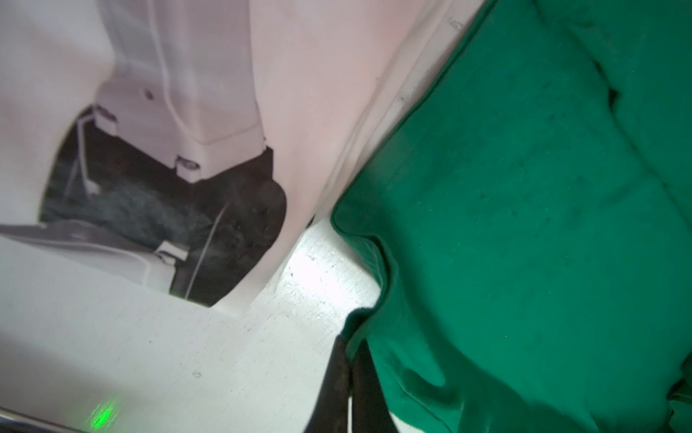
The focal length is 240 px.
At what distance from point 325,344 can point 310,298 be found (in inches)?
1.49

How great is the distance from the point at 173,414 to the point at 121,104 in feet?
0.618

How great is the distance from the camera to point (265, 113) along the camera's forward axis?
87mm

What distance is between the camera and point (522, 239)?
15.7cm

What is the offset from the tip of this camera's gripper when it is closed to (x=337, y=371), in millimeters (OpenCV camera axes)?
(-2, -6, -21)

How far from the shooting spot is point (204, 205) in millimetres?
82

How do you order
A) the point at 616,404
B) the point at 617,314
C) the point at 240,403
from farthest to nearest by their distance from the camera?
the point at 616,404 > the point at 617,314 > the point at 240,403

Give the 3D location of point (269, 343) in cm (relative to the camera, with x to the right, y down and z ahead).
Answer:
(-5.1, 7.9, 15.7)

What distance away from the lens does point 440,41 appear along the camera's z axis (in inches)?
4.53

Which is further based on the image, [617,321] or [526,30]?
[617,321]

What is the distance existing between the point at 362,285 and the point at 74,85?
14.4cm

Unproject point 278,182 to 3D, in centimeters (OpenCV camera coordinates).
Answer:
(-2.6, -1.1, 8.9)

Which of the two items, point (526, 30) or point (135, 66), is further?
point (526, 30)

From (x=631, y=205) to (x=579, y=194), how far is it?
0.047 m

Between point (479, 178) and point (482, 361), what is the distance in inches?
5.58

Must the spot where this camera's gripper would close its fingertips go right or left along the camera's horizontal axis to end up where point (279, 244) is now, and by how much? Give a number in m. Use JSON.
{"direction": "left", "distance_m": 0.025}

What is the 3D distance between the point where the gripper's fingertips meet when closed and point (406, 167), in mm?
88

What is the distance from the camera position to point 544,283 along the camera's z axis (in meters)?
0.173

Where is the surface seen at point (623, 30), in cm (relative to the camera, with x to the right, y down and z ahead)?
(13.4, -8.3, 11.7)

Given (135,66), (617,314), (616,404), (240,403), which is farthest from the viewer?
(616,404)

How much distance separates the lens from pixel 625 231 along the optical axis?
0.170 meters

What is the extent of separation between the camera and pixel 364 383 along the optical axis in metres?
0.067

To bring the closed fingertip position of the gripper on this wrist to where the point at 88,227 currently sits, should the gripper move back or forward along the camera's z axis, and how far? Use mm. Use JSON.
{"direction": "back", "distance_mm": 19}

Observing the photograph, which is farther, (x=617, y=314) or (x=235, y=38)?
(x=617, y=314)

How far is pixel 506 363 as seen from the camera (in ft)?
0.647

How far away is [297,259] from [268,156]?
69 mm

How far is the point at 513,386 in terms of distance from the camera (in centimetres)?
21.1
